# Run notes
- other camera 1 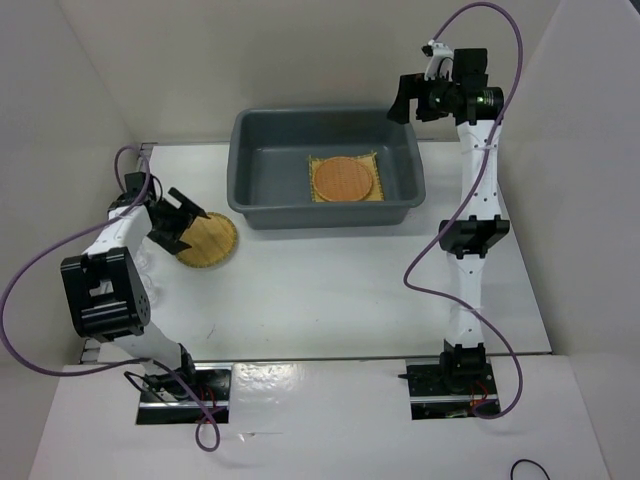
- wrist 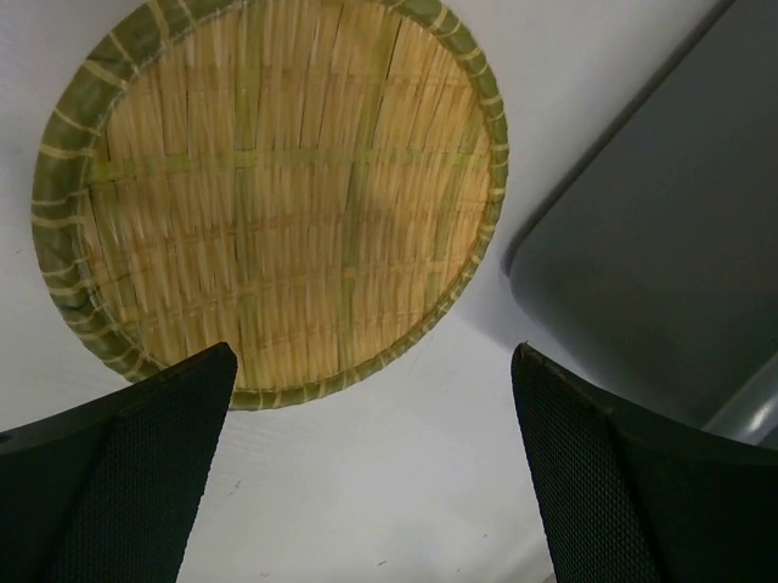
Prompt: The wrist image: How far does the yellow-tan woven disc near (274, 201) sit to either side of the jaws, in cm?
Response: 3.8 centimeters left

